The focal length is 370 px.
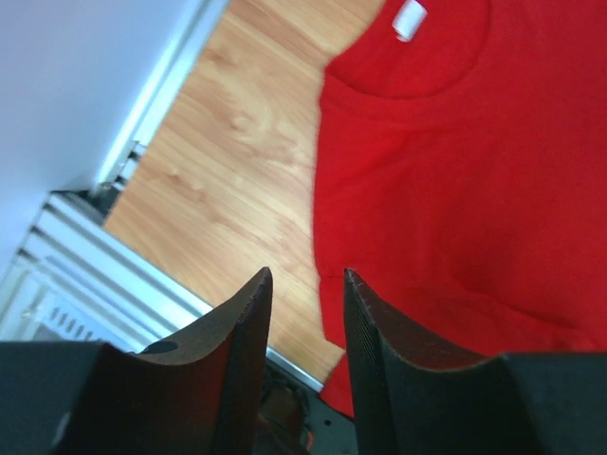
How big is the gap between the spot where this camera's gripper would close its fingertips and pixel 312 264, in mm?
205

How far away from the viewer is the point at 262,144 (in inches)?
13.54

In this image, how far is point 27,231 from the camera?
0.38m

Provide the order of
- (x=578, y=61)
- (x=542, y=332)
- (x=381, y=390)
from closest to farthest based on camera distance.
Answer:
(x=381, y=390)
(x=578, y=61)
(x=542, y=332)

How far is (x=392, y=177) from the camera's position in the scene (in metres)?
0.33

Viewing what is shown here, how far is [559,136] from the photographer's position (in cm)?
31.0

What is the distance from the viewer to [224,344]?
0.08 m

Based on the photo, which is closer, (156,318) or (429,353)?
(429,353)

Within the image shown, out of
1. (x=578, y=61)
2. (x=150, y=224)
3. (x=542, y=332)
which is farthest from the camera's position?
(x=150, y=224)

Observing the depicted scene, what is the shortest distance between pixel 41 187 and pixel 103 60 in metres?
0.14

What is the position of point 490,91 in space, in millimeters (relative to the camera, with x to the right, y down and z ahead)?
(154, -118, 312)

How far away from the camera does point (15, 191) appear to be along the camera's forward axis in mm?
332

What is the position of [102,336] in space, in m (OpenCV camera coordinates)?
(-0.218, 0.113, 0.386)

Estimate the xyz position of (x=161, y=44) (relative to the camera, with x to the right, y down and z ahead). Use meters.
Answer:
(-0.142, -0.179, 0.352)

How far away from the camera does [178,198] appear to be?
361 mm

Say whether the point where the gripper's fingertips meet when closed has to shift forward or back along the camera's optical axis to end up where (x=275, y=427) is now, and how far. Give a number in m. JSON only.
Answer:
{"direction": "forward", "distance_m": 0.120}

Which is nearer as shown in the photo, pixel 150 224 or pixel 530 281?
pixel 530 281

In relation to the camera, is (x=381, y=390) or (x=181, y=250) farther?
(x=181, y=250)

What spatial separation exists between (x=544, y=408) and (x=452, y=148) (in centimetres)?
32.3

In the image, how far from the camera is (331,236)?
1.129 ft

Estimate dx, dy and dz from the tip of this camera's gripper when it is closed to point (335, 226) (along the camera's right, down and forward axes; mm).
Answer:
(24, -24, 193)

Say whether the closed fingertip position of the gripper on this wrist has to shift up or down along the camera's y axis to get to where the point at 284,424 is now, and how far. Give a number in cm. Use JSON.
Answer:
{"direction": "down", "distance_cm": 14.2}

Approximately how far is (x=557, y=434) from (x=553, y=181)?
349mm

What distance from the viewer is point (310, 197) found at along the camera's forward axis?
34.5 centimetres

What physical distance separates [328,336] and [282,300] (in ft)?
0.19

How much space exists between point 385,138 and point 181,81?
20.2 cm

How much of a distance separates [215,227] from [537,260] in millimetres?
297
